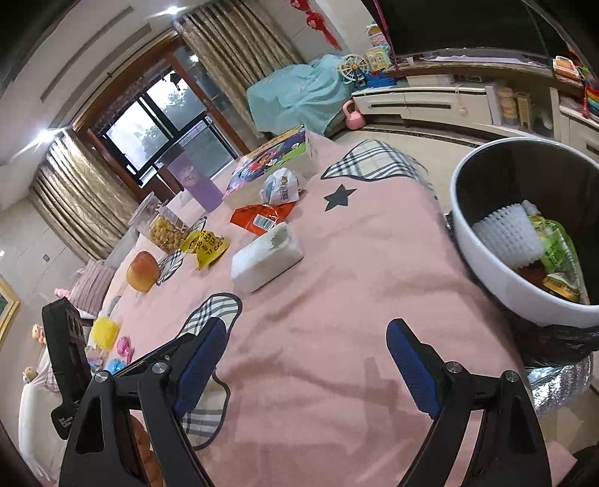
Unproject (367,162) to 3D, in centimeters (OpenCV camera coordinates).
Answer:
(8.8, -13.2, 29.5)

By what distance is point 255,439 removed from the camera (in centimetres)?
13.3

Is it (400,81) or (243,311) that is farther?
(400,81)

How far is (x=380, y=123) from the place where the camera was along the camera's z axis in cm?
154.0

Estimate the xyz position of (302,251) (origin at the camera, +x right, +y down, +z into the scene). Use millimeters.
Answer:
(-2, -6, 239)

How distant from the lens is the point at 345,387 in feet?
0.44

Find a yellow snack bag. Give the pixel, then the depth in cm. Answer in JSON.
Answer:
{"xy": [206, 245], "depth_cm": 33.3}

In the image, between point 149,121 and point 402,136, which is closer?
point 402,136

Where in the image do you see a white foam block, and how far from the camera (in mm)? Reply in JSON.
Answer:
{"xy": [267, 259], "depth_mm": 227}

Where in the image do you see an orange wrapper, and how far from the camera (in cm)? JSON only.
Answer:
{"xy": [260, 219], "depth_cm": 29.2}

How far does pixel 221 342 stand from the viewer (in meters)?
0.11

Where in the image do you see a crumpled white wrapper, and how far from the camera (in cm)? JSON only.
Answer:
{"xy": [281, 185], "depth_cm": 29.3}

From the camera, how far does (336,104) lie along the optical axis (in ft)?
5.04

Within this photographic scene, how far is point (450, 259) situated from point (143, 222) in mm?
589

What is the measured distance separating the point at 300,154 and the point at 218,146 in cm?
388.8

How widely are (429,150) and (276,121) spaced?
4.635 ft

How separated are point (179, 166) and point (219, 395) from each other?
485 millimetres

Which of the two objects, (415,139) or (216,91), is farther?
(216,91)

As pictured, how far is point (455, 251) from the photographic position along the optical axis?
0.14m

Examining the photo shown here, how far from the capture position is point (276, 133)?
6.662 ft

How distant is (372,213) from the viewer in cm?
22.6

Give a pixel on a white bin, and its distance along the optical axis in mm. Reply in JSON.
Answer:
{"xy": [487, 259], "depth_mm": 104}
